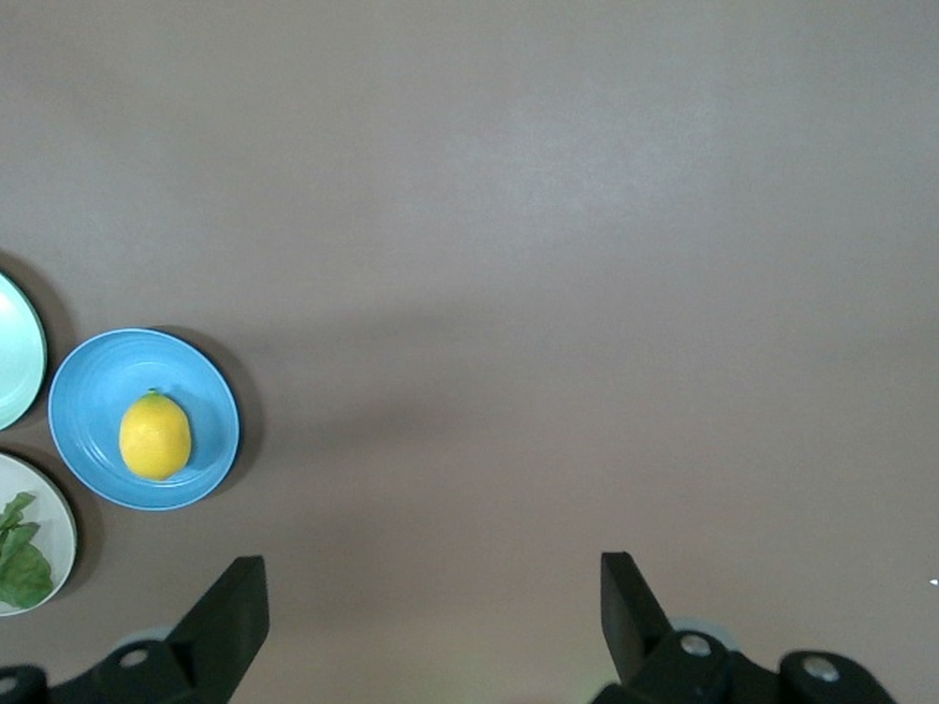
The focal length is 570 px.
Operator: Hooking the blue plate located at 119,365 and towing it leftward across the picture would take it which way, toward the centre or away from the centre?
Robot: away from the centre
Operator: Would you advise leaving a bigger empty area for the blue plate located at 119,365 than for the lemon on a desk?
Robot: yes
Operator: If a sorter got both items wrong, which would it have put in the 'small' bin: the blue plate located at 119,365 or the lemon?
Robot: the blue plate
